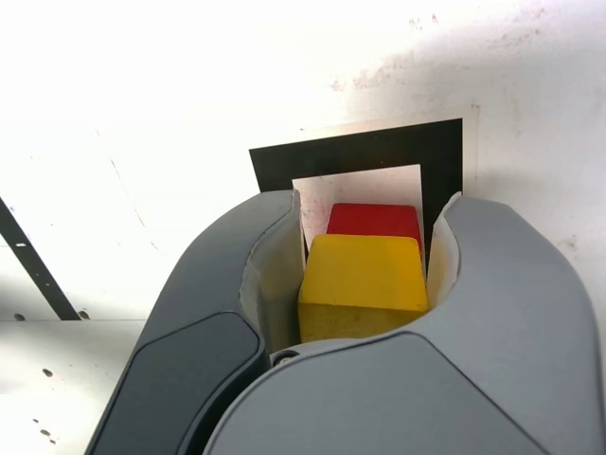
What's the distance to the spot at (90, 427) from the camera position? I need it in inches.
14.4
I wonder if the spot at (476, 66) is further away from the camera than the spot at (346, 223). Return a boolean.
False
How far is the spot at (92, 59) from where the picture was taken? I need it in inches.
6.8
At what distance from the camera does the spot at (196, 222) appear? I need it in inches.
8.3
